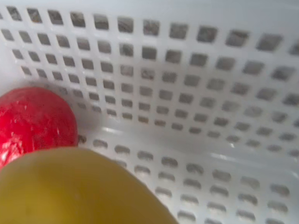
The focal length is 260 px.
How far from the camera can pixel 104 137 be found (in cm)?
17.9

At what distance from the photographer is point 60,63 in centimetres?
13.6

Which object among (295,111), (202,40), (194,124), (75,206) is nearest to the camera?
(75,206)

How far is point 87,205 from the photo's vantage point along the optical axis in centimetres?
6.3

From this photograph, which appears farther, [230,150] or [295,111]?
[230,150]

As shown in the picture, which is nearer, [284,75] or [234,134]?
[284,75]

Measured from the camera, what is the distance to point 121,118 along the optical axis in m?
0.172

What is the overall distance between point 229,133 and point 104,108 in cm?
7.4

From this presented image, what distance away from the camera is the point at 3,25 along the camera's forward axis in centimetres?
11.7

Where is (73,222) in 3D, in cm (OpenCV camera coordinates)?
(-1.9, 2.5, 6.0)

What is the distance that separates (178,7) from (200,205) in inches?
4.61

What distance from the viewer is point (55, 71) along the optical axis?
143 mm

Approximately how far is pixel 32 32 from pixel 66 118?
47 millimetres

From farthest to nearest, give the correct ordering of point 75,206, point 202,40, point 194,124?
1. point 194,124
2. point 202,40
3. point 75,206

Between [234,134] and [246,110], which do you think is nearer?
[246,110]

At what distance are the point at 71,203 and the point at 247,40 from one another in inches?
3.25

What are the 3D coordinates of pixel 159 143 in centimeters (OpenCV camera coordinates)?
(0.5, 2.0, 17.7)

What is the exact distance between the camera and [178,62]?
0.121 m

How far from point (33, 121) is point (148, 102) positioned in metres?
0.065

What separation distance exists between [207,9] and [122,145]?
4.14 inches

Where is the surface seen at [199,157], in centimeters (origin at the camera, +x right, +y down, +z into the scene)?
(2.9, 2.8, 17.7)

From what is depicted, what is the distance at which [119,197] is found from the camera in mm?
69

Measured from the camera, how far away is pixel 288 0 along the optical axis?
93 millimetres
